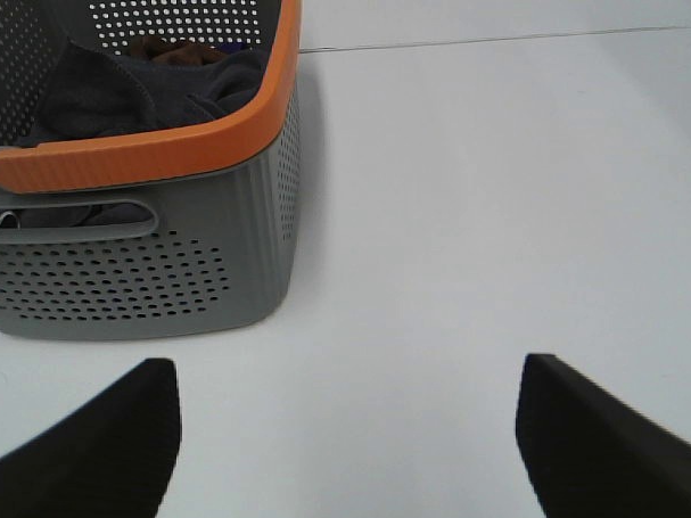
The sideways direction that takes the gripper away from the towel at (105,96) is right.
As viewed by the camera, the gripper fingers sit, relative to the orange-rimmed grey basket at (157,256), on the right.
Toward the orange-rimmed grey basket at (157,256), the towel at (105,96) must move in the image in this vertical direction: down.
